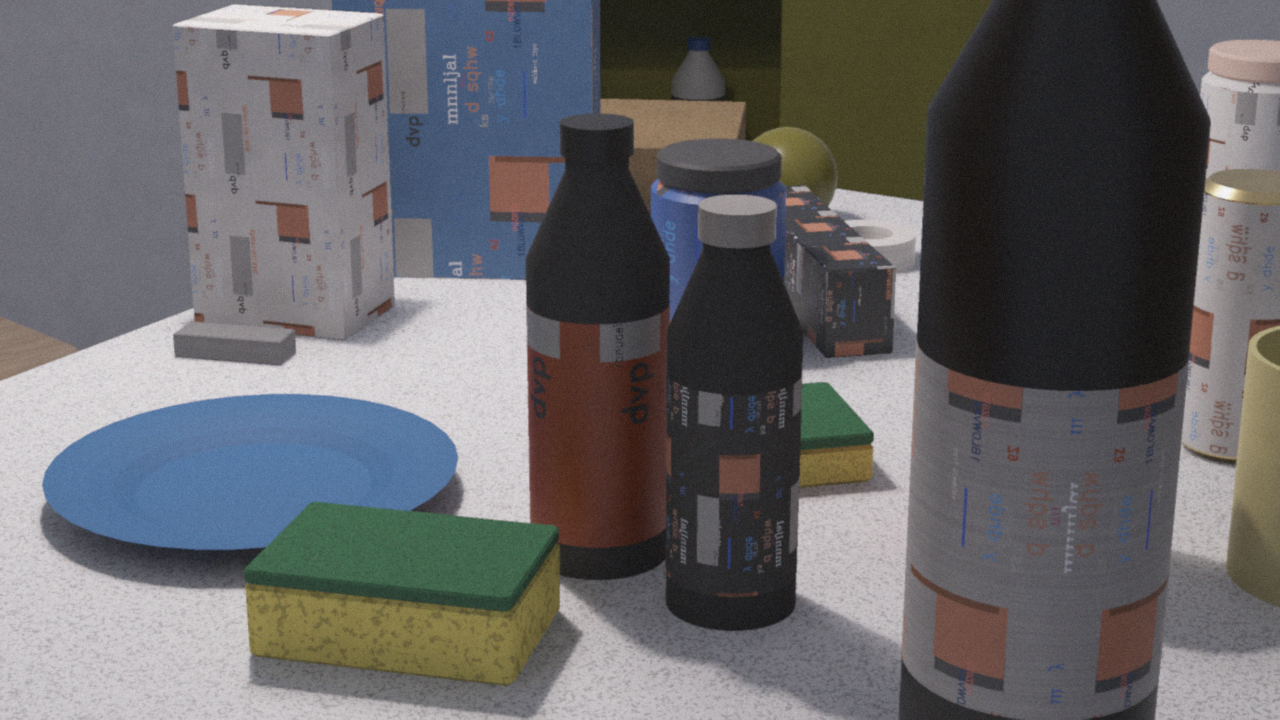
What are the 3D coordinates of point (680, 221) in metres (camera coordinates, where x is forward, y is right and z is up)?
(1.110, 0.022, 0.074)

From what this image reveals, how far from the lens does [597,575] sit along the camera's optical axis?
0.874 metres

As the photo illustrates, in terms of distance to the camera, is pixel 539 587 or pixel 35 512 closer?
pixel 539 587

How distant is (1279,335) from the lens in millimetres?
876

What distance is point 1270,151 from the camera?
123.9 cm

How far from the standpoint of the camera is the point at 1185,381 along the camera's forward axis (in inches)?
26.39

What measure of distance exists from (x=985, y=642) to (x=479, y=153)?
2.123 ft

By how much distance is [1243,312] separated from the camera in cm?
96.8

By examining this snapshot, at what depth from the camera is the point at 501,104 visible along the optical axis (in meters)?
1.241

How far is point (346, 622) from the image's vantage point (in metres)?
0.792

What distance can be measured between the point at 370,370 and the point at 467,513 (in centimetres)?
20.3

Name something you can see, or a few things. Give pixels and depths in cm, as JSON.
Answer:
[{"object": "sponge", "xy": [404, 592], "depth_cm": 78.2}, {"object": "box", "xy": [286, 168], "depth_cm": 114.4}]

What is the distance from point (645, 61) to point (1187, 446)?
74.52 inches

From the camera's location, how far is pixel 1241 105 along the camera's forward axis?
1.235 metres

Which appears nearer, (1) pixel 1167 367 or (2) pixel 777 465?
(1) pixel 1167 367

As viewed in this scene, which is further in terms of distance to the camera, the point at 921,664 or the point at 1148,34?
the point at 921,664

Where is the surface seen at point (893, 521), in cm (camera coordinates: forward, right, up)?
(93.2, 11.3, -7.2)

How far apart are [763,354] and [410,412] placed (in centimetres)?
27.8
